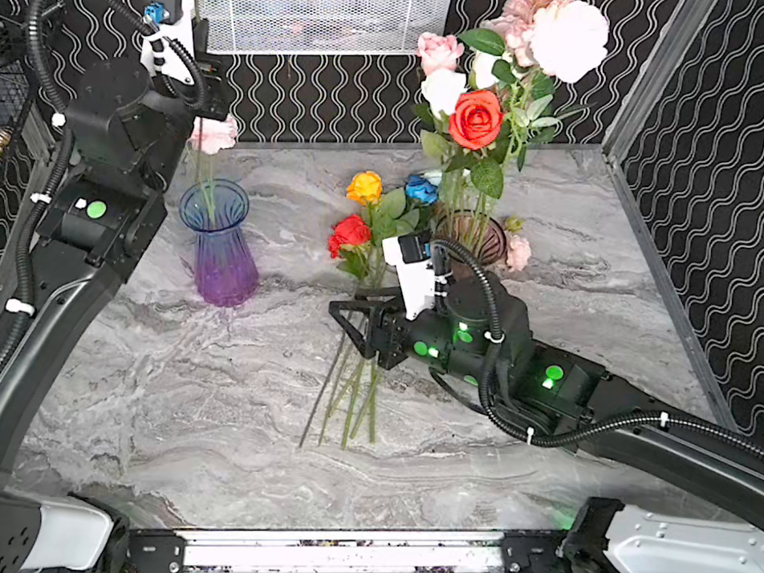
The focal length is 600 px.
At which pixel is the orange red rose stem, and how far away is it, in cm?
(477, 118), 63.6 cm
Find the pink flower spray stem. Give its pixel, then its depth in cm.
(488, 95), 63.5 cm
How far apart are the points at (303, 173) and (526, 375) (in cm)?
67.2
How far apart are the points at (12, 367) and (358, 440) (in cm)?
56.3
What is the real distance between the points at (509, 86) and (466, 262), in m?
0.241
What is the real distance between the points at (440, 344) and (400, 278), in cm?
8.0
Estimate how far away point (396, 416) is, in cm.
88.1
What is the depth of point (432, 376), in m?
0.656
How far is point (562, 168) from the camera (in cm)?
119.6
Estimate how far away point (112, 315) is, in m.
0.987
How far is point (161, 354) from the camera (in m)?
0.948
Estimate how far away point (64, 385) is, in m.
0.913
